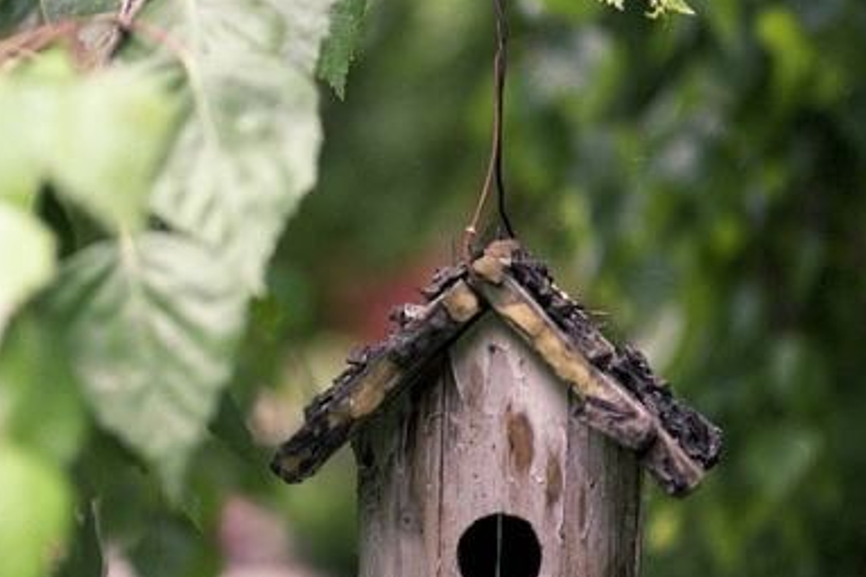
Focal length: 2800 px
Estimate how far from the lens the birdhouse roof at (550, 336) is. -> around 784 millimetres
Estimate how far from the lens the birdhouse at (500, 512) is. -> around 803 millimetres
